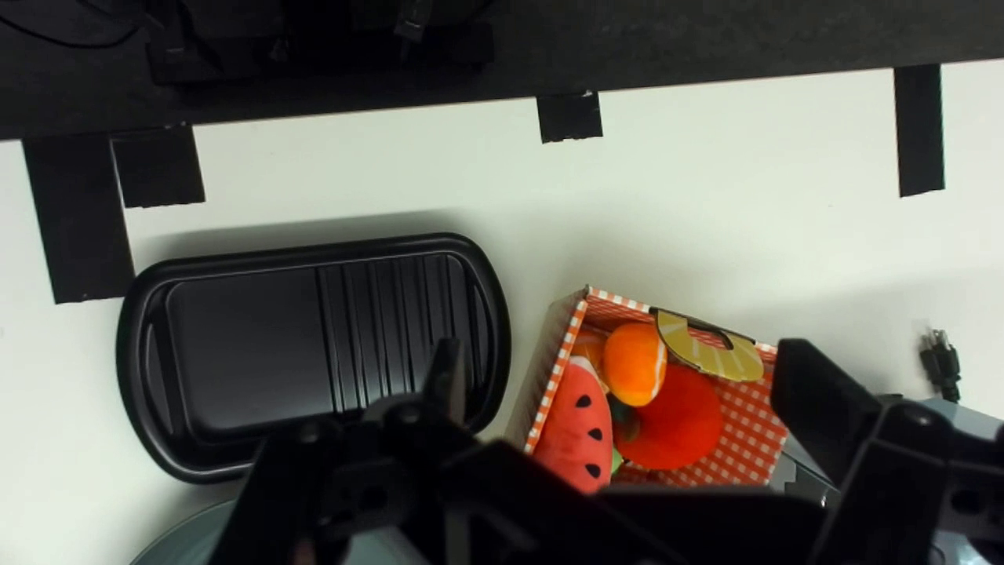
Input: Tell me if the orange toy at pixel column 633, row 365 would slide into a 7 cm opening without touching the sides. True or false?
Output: True
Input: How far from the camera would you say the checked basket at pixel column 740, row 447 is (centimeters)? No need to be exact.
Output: I'd estimate 41 cm.
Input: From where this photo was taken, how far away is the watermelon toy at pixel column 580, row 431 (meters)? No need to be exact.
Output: 0.36 m, roughly.
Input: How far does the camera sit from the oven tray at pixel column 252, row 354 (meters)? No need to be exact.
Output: The depth is 0.41 m.
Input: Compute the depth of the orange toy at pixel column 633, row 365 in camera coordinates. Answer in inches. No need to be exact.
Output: Estimated at 15 in.
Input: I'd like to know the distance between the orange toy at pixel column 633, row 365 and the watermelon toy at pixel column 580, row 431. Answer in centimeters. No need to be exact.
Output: That's roughly 6 cm.
